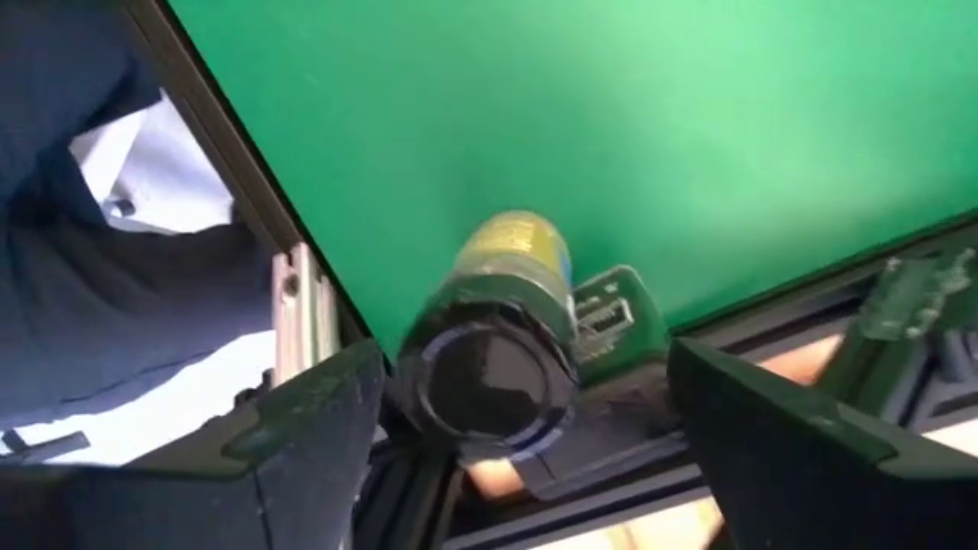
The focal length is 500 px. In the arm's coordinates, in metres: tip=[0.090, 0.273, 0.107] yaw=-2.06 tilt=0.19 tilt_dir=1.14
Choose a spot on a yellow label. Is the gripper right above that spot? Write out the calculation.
Yellow label: pixel (523, 239)
Where the gripper would land: (540, 335)
Gap right in the image ≈ -0.012 m
Gap up in the image ≈ 0.007 m
Image right, in the arm's axes = (cos(yaw), sin(yaw)) = (cos(-2.06), sin(-2.06)) = (-0.470, -0.883)
Image up, in the arm's axes = (-sin(yaw), cos(yaw)) = (0.883, -0.470)
Move = gap right * image right + gap up * image up = -0.012 * (-0.470, -0.883) + 0.007 * (0.883, -0.470) = (0.012, 0.007) m
Goal = tip + move = (0.090, 0.273) + (0.012, 0.007) = (0.102, 0.280) m
Distance to move = sqrt(0.012^2 + 0.007^2) = 0.014 m
Lined up (within 0.02 m)? 0.014 < 0.02, so yes
